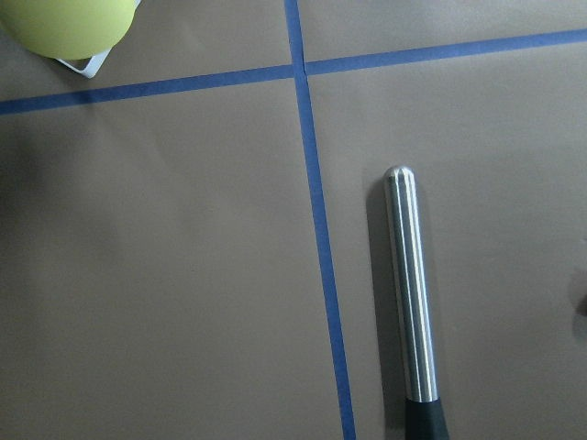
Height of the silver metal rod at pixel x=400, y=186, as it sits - 2 cm
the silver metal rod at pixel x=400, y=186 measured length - 17 cm
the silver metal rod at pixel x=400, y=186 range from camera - 31 cm
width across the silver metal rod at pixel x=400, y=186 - 2 cm
